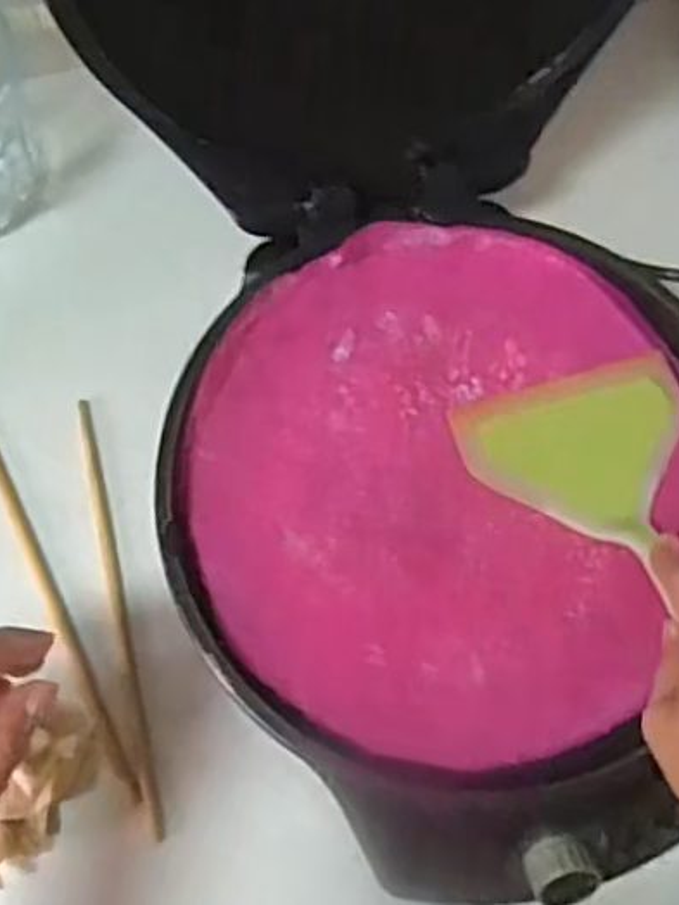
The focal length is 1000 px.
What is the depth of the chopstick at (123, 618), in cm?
52.9
